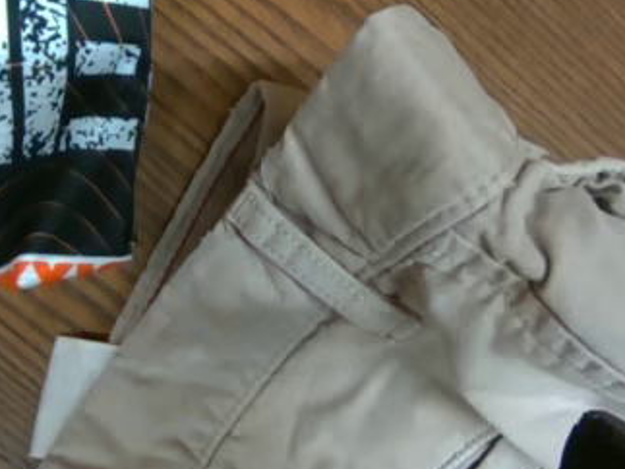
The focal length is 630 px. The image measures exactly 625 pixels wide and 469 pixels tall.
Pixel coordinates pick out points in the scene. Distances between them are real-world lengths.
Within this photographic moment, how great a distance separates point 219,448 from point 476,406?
80 mm

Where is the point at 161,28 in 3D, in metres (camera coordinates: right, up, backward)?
(-0.051, 0.069, -0.206)

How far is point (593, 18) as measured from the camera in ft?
0.80

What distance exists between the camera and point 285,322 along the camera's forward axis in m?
0.20

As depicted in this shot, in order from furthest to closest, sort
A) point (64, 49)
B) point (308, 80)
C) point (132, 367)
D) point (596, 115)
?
1. point (596, 115)
2. point (308, 80)
3. point (132, 367)
4. point (64, 49)

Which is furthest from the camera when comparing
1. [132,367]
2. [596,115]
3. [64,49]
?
[596,115]

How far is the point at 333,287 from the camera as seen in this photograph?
19.5 cm

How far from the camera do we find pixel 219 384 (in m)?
0.20

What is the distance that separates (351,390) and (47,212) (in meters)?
0.11

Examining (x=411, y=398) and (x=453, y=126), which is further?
(x=411, y=398)

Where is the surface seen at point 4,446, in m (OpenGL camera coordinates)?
(-0.094, -0.065, -0.187)

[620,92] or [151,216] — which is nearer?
[151,216]

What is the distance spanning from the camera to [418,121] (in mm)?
174

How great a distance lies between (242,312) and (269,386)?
2.5cm

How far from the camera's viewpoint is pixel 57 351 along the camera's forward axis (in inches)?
7.55

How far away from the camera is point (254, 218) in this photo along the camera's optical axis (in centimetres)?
19.1

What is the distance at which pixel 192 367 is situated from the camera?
0.20m

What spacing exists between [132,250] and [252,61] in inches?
2.98

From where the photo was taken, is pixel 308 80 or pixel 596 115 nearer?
pixel 308 80

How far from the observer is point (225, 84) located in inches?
8.25

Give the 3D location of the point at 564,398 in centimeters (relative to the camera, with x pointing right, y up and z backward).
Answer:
(7.5, -4.9, -19.5)

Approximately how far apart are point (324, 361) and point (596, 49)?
0.519ft

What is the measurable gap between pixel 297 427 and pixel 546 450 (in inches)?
3.03
